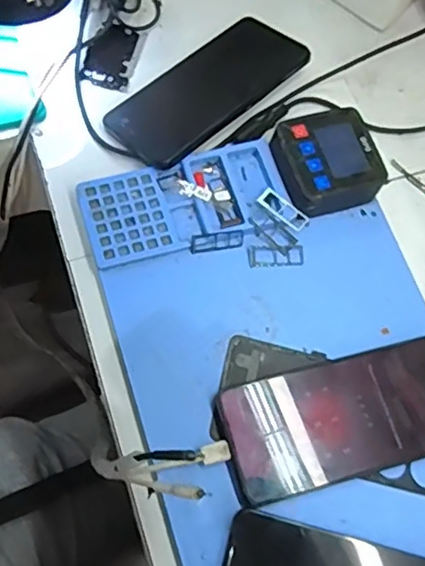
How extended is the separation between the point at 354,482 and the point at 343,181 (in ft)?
0.68

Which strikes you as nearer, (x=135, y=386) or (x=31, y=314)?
(x=135, y=386)

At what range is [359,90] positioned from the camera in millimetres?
504

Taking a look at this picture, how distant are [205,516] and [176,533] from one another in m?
0.02

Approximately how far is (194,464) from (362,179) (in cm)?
23.4

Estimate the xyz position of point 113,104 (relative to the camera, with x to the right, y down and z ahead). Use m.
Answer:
(-0.079, -0.142, 0.464)

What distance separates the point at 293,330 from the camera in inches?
16.08

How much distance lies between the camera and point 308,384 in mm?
387

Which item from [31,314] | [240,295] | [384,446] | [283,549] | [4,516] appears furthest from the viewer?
[31,314]

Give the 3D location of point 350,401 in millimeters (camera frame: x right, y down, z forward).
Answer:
(91, 78, 384)

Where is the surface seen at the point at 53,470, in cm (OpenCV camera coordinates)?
(-14.6, 17.3, 52.4)

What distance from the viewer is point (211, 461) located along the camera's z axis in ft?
1.19

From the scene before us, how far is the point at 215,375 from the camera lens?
390mm

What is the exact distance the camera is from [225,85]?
46.4cm

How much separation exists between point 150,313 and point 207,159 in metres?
0.13

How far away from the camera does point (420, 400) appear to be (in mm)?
389

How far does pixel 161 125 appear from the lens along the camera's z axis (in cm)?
44.5

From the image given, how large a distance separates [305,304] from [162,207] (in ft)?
0.41

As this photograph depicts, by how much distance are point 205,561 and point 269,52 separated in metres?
0.38

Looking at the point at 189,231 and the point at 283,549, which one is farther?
the point at 189,231

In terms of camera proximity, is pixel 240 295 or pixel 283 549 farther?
pixel 240 295

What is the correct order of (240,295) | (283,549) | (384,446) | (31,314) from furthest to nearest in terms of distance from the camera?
(31,314) > (240,295) > (384,446) > (283,549)

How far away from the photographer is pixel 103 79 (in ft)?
1.55
